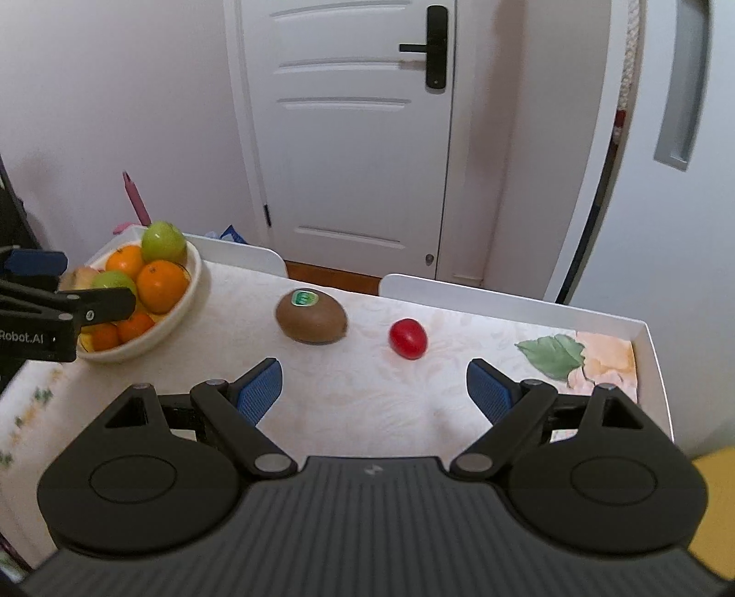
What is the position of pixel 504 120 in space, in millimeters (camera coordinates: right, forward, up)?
(402, 897, 502)

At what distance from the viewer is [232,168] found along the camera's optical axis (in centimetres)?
120.4

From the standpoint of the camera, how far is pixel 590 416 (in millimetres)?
67

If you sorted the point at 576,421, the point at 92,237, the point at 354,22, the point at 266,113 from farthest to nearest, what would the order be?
1. the point at 266,113
2. the point at 354,22
3. the point at 92,237
4. the point at 576,421

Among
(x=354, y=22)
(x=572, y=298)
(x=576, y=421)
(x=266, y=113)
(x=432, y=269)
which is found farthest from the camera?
(x=432, y=269)

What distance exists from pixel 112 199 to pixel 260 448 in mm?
987

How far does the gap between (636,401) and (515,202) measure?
1.875 ft

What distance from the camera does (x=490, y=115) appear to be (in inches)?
35.53

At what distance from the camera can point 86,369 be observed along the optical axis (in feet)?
0.835

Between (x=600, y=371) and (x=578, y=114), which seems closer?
(x=600, y=371)

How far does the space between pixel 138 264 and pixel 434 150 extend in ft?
3.115

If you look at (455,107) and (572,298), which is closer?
(572,298)

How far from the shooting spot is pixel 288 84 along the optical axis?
1014 millimetres

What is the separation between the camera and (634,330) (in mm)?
254

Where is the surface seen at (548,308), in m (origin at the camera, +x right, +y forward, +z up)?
(0.157, 0.276, -0.020)

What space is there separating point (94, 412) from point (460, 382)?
330 millimetres

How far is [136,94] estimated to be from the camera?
0.677 m

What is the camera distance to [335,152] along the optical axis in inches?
45.25

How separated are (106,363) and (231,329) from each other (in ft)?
0.481

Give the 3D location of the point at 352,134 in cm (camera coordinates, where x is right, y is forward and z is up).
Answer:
(-6.7, 108.5, 51.6)

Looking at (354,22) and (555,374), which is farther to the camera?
(354,22)

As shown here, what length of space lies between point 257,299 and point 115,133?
2.580 ft

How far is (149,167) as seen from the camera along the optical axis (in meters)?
0.822
